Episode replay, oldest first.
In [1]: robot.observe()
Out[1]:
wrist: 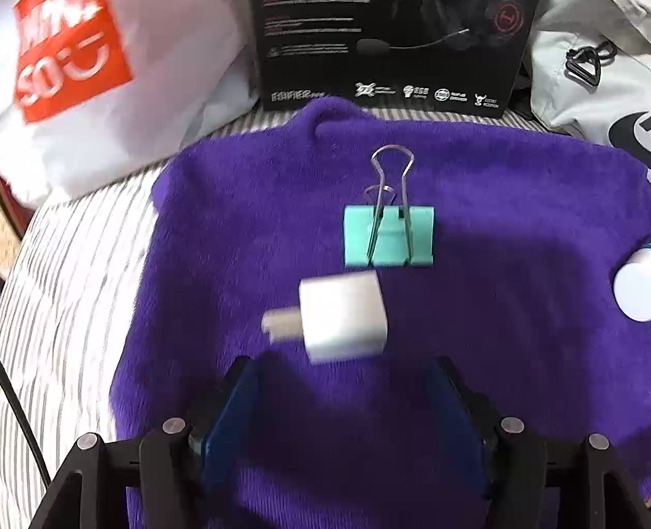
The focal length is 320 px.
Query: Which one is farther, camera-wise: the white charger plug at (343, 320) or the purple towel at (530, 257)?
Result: purple towel
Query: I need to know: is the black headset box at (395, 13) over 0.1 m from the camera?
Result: yes
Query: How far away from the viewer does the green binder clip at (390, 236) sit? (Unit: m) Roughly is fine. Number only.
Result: 0.14
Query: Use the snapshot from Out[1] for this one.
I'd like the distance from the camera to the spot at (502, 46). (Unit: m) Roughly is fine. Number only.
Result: 0.17
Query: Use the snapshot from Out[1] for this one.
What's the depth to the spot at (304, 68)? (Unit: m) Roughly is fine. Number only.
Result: 0.20
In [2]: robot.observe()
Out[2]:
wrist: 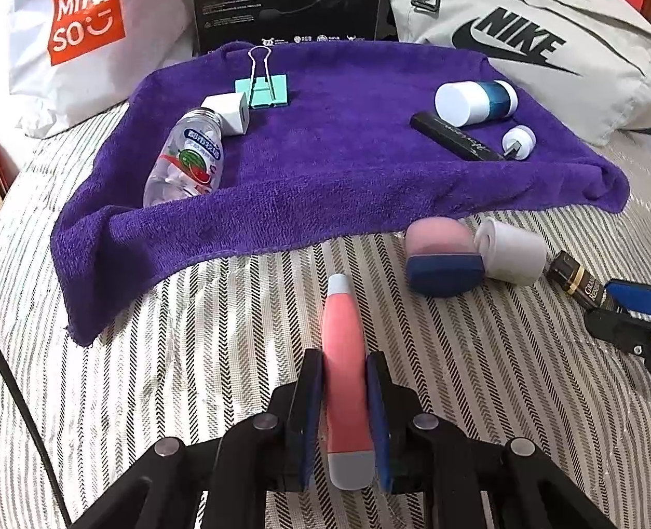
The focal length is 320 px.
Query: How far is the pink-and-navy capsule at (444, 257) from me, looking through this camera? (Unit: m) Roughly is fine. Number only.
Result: 0.13
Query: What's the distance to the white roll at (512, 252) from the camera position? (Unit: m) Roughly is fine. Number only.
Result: 0.13
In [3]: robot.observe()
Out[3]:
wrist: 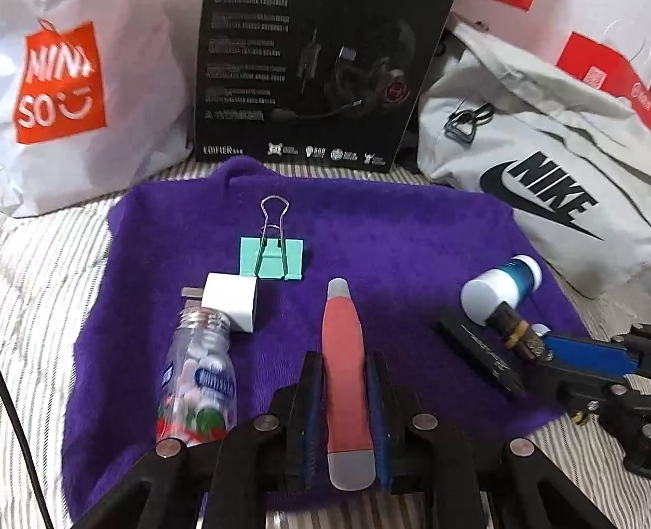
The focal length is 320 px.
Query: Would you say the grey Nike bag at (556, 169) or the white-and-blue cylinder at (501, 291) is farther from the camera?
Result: grey Nike bag
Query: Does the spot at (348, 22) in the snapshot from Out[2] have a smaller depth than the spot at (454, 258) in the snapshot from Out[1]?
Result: no
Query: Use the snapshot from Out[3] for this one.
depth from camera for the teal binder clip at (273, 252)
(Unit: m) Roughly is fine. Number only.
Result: 0.21
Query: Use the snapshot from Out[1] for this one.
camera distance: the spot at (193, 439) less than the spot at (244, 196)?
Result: yes
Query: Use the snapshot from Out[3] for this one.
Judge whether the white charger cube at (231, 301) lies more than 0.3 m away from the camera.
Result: no
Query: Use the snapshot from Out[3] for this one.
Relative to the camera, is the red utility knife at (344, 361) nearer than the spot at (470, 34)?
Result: yes
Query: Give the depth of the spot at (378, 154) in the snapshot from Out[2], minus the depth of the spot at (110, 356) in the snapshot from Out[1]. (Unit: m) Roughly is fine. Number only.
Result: 0.06
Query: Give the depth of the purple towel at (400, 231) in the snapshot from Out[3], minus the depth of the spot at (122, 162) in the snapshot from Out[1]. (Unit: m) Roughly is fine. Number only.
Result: 0.09
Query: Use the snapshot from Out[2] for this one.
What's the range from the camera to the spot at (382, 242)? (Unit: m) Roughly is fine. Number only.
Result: 0.16
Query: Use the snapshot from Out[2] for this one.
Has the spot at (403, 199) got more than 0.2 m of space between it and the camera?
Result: no
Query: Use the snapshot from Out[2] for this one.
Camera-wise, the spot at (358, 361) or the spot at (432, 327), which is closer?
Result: spot at (358, 361)
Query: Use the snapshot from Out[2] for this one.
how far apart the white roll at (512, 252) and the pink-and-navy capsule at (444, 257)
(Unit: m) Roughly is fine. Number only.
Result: 0.03
